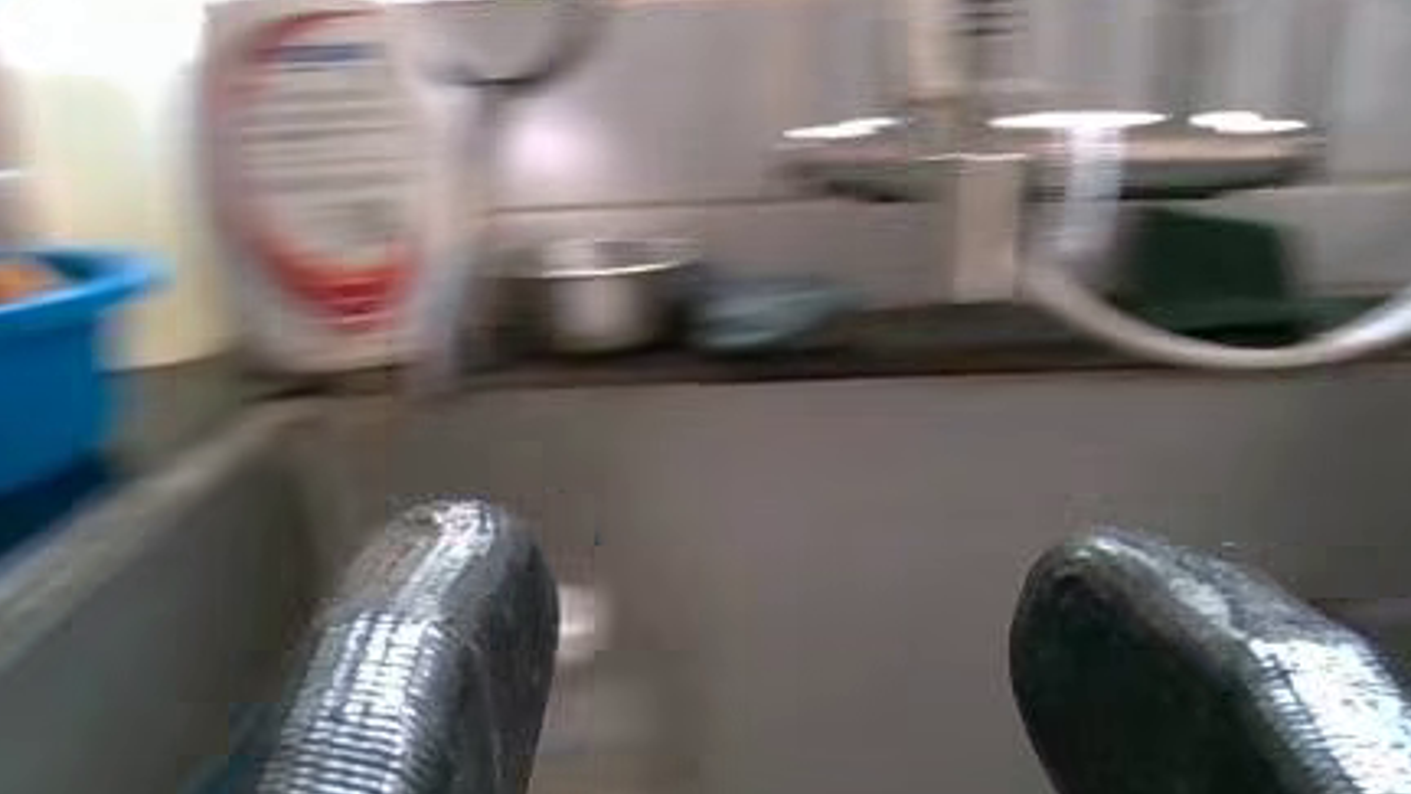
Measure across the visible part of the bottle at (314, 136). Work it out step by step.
Actual span ≈ 7.8 cm
Opposite edges: (199, 151), (433, 121)
Apparent span = sqrt((433 - 199)^2 + (151 - 121)^2) = 236 px
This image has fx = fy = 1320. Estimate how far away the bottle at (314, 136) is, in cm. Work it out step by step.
Depth = focal length * actual span / apparent span = 1320 * 7.8 / 236 = 43.6 cm
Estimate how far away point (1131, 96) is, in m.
0.460
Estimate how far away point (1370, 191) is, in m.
0.493
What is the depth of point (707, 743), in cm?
50.8
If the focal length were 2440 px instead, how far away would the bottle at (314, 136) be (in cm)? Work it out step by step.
Depth = focal length * actual span / apparent span = 2440 * 7.8 / 236 = 80.6 cm
